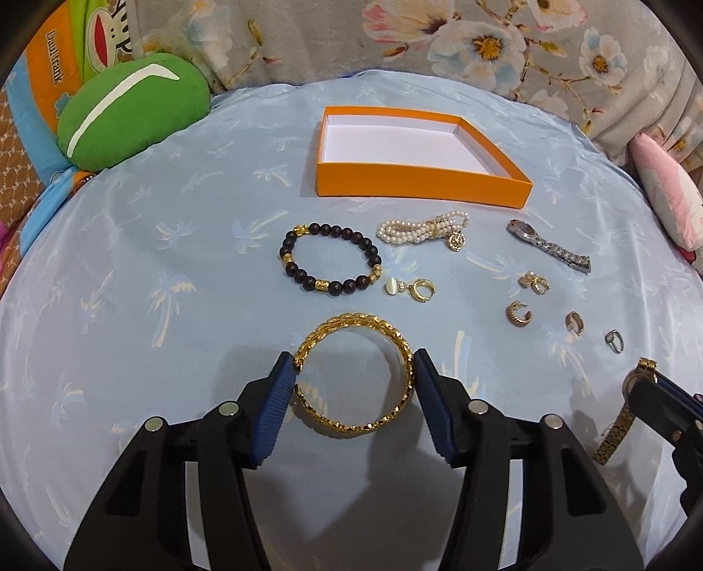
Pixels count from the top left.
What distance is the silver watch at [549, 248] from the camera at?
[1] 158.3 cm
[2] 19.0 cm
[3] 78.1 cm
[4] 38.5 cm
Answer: [2]
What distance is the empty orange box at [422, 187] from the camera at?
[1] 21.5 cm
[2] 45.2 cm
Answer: [1]
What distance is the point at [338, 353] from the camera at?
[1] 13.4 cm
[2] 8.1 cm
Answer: [1]
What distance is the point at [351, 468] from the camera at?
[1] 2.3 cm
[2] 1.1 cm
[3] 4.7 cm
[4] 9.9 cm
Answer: [4]
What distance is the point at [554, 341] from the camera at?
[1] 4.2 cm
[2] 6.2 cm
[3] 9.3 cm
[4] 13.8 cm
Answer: [4]
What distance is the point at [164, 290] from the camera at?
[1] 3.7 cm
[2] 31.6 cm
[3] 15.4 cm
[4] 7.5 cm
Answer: [3]
